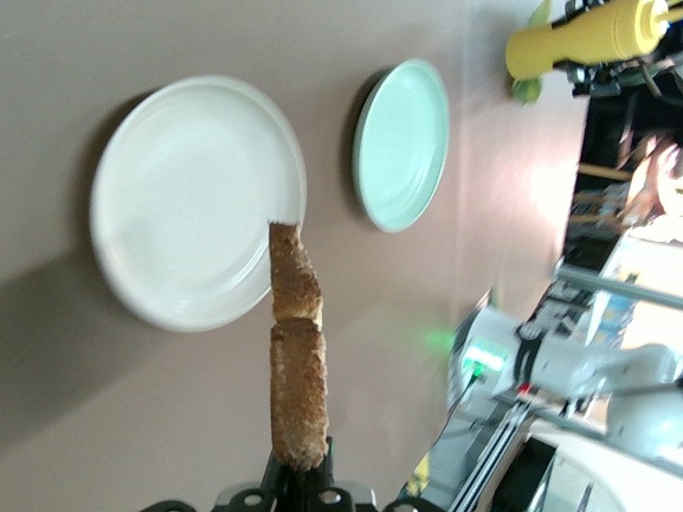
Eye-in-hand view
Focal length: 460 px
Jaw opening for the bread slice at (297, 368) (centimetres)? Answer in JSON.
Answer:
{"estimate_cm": 1.6}
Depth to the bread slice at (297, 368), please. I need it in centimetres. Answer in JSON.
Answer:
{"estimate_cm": 13.5}
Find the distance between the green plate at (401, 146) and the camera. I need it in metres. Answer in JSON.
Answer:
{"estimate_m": 0.607}
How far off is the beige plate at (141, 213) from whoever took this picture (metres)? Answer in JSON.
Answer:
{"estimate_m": 0.338}
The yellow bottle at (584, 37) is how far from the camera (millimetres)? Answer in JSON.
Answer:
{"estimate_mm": 684}
